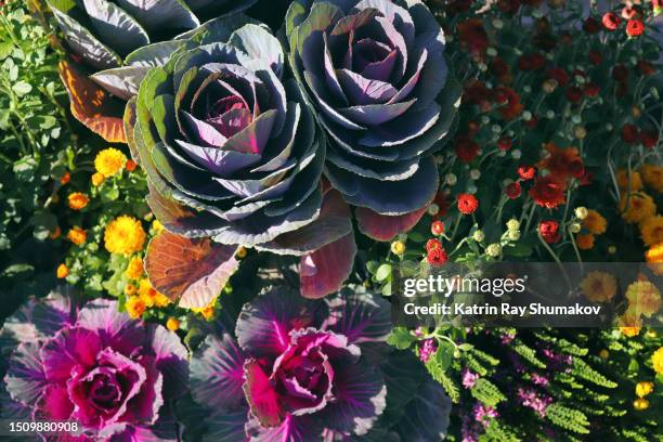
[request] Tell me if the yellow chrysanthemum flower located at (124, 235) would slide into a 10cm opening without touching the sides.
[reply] yes
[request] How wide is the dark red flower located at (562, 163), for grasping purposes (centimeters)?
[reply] 4.3
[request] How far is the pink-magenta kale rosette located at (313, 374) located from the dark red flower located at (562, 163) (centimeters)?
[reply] 32.3
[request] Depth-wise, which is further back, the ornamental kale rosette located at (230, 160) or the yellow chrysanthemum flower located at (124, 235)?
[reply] yellow chrysanthemum flower
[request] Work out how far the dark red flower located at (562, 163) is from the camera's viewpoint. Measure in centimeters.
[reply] 103.2
